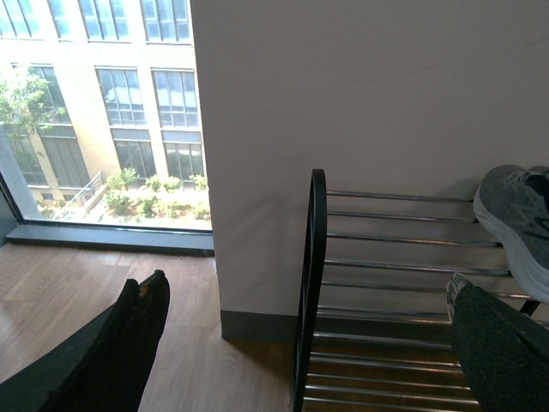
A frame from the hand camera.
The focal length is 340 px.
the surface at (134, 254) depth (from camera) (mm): 1183
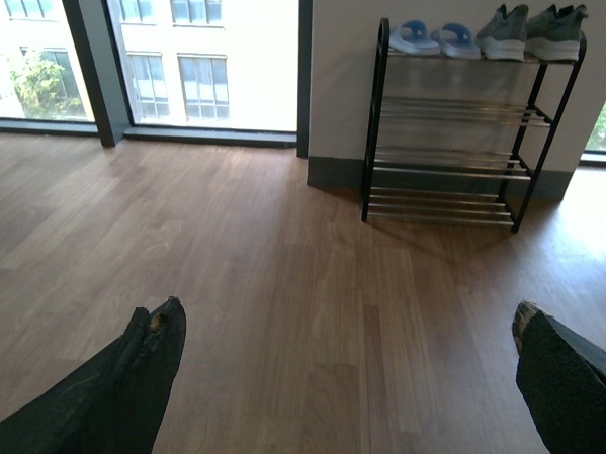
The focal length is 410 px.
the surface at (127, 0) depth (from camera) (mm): 1534
